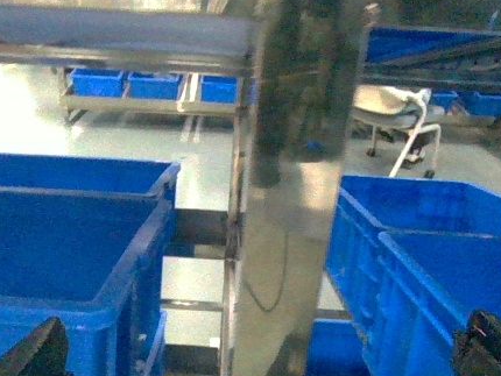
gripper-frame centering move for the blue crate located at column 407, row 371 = right by 17.2 centimeters; down by 28.4 centimeters
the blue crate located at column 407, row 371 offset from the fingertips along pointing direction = 24.7 centimeters
